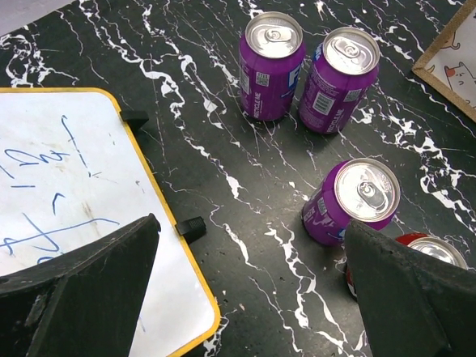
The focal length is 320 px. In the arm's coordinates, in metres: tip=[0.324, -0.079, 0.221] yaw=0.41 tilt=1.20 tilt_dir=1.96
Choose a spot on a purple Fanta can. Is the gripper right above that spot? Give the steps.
Purple Fanta can: at (272, 49)
Spot straight below the gripper: (241, 265)
Offset right in the picture ≈ 0.023 m
Offset up in the picture ≈ 0.184 m
Picture right, in the arm's axes = (cos(yaw), sin(yaw)) = (cos(0.41), sin(0.41)) = (0.917, 0.399)
Picture up, in the arm's axes = (-sin(yaw), cos(yaw)) = (-0.399, 0.917)
Move = offset right * picture right + offset up * picture up = 0.023 * (0.917, 0.399) + 0.184 * (-0.399, 0.917) = (-0.052, 0.178) m
New position = tip + move = (0.324, -0.079) + (-0.052, 0.178) = (0.272, 0.099) m
Length of the move = sqrt((-0.052)^2 + 0.178^2) = 0.185 m
Lined up (within 0.02 m)? 0.185 >= 0.02, so no
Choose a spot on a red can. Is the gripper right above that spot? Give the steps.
Red can: at (432, 246)
Spot straight below the gripper: (241, 265)
Offset right in the picture ≈ 0.144 m
Offset up in the picture ≈ 0.005 m
Picture right, in the arm's axes = (cos(yaw), sin(yaw)) = (cos(0.41), sin(0.41)) = (0.917, 0.399)
Picture up, in the arm's axes = (-sin(yaw), cos(yaw)) = (-0.399, 0.917)
Move = offset right * picture right + offset up * picture up = 0.144 * (0.917, 0.399) + 0.005 * (-0.399, 0.917) = (0.130, 0.062) m
New position = tip + move = (0.324, -0.079) + (0.130, 0.062) = (0.454, -0.017) m
Length of the move = sqrt(0.130^2 + 0.062^2) = 0.144 m
Lined up (within 0.02 m)? 0.144 >= 0.02, so no
